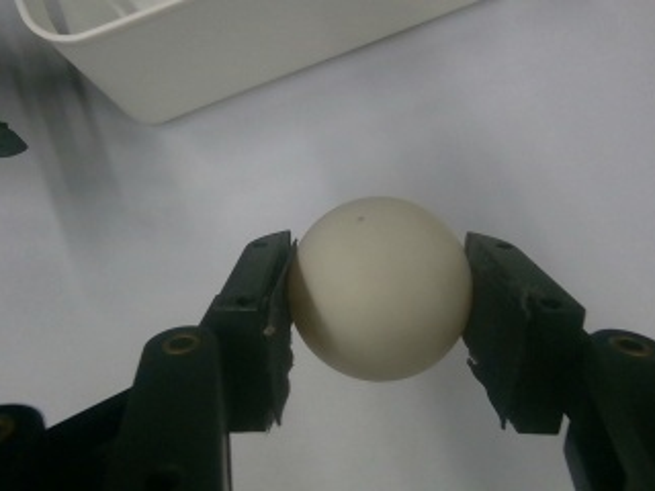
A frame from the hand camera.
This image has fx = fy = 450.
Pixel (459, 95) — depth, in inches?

11.0 inches.

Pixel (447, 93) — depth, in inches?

11.1 inches.

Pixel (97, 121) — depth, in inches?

11.0 inches.

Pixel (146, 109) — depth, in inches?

9.8 inches.

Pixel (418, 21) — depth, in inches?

10.9 inches.

